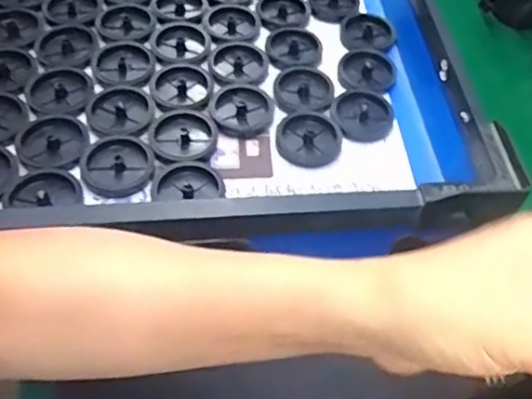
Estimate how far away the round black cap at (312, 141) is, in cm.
50.0
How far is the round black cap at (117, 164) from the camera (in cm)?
47.3
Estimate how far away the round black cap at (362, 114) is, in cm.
52.0
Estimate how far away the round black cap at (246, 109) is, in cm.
52.3
